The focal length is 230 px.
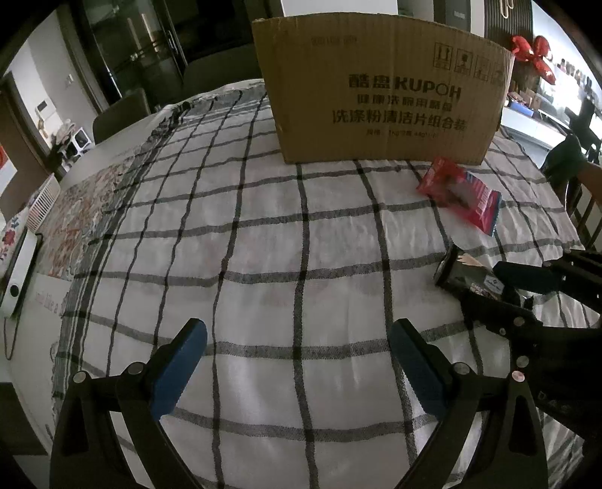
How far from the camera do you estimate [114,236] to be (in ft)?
0.737

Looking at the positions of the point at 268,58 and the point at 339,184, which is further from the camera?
the point at 339,184

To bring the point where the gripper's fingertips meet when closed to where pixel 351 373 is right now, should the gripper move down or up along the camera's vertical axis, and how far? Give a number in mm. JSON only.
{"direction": "down", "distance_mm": 34}

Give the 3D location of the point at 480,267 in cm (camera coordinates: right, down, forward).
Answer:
(13.0, 0.8, 12.8)

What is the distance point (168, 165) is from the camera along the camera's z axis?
284mm

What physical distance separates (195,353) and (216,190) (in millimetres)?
178

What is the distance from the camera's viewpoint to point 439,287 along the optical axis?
13.7cm

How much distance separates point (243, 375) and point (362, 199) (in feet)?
0.534

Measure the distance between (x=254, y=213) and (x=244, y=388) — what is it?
0.461ft

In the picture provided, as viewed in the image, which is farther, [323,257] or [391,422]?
[323,257]

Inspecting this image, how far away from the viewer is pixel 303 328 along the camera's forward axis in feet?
0.459

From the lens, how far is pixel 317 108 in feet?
0.542

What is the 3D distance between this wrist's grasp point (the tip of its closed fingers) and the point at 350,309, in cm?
3.5

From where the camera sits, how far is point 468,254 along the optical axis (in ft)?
0.445

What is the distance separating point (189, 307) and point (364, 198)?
0.167m

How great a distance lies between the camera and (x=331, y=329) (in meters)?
0.137

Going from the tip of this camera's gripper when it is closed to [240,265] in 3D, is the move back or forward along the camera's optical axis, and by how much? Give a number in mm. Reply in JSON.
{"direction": "forward", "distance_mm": 41}

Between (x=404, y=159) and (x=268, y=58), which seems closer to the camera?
(x=268, y=58)

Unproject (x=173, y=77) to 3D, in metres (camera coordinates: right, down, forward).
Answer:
(-0.851, -1.215, 1.045)

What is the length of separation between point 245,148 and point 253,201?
0.334ft

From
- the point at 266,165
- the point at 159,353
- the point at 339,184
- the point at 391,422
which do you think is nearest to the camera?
the point at 159,353

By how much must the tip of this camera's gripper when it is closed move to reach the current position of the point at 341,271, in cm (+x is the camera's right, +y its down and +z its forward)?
(3.0, -2.4, 2.6)

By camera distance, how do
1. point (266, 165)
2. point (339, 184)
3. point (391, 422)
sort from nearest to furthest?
point (391, 422), point (339, 184), point (266, 165)

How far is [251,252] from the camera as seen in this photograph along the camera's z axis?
0.176 m

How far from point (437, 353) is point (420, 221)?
0.122m

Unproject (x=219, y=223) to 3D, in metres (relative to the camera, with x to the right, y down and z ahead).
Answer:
(-0.070, -0.029, 0.198)

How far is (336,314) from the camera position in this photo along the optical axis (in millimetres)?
141
